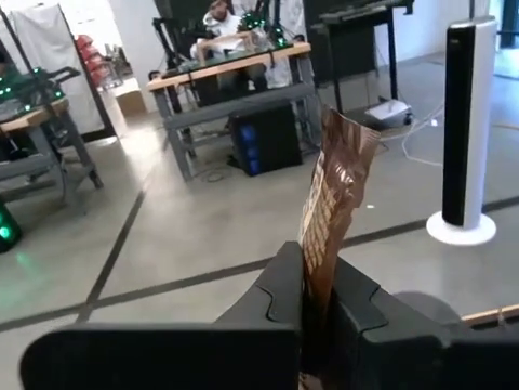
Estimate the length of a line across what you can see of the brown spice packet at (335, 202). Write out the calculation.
Real span: about 4.4 cm
Edge pixels: (315, 308), (351, 121)
Span in the image = sqrt((351 - 315)^2 + (308 - 121)^2) = 190 px
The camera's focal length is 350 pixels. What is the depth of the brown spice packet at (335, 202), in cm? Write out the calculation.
Depth = focal length * real span / span in the image = 350 * 4.4 / 190 = 8.1 cm
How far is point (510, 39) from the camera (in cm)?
373.7
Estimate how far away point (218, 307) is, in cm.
157.8
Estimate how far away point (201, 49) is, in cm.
281.5
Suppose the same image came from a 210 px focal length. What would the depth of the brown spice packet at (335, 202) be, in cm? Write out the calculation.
Depth = focal length * real span / span in the image = 210 * 4.4 / 190 = 4.9 cm
